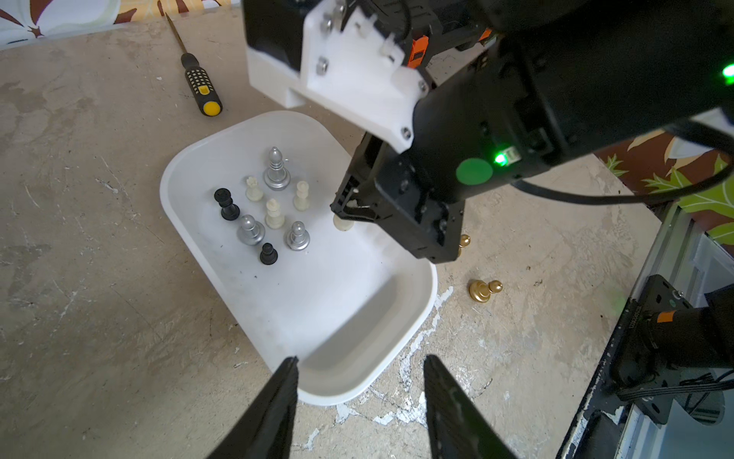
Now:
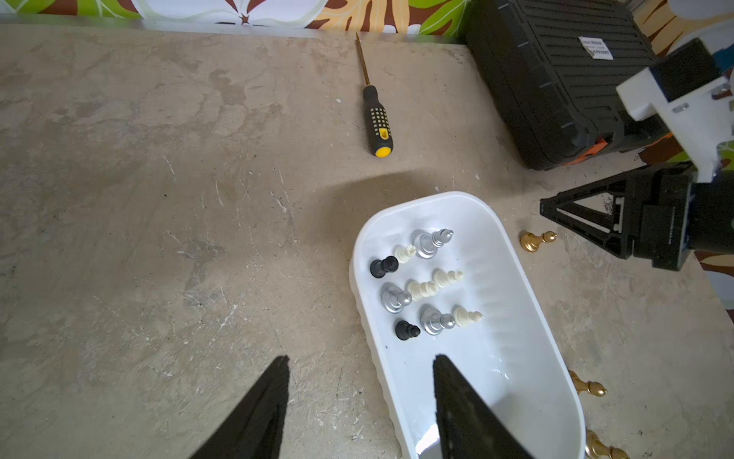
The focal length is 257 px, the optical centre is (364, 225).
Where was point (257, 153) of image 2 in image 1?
[71, 148]
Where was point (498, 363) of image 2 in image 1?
[376, 254]
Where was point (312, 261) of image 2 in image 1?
[158, 226]
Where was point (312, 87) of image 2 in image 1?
[126, 73]
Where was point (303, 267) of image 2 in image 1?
[148, 235]
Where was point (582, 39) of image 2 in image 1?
out of view
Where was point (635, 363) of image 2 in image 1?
[513, 215]
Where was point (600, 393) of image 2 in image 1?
[466, 241]
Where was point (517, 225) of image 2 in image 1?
hidden
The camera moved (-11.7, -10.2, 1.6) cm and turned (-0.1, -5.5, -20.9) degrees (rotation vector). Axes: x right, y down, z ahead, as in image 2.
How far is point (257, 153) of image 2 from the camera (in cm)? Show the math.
Same point in image 1: (71, 148)
Lens distortion: small
Corrected for the turn = (71, 148) rotated by (0.1, 5.5, 20.9) degrees = (163, 68)
Disparity in x = 163 - 257 = -94 px
Pixels from centre = 163 - 364 = -201 px
Depth = (focal length * move right - pixels from centre * move ahead) / disparity = (257 * (-11.7) - (-201) * 1.6) / (-94) = (-3006.9 - (-321.6)) / (-94) = -2685.3 / (-94) = 28.6 cm
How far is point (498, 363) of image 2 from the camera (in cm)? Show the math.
Same point in image 1: (376, 254)
Lens distortion: small, but non-square pixels can throw off triangulation
Depth by eye ~ 28.0 cm
